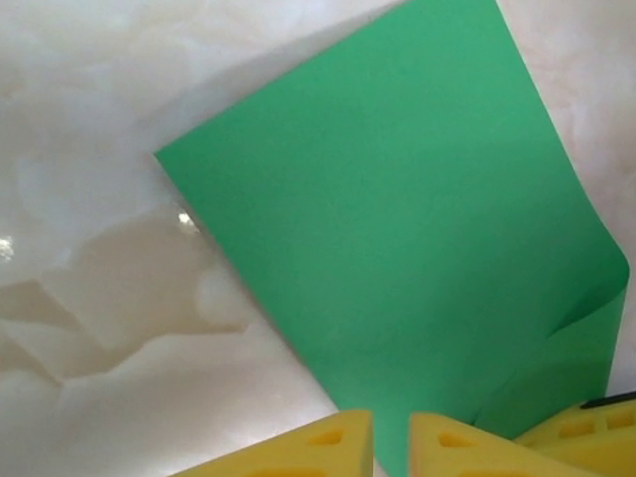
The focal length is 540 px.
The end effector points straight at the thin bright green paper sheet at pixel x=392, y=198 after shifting 0.0 in to the left and 0.9 in up.
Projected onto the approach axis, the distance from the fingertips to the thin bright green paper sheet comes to 2.1 in.
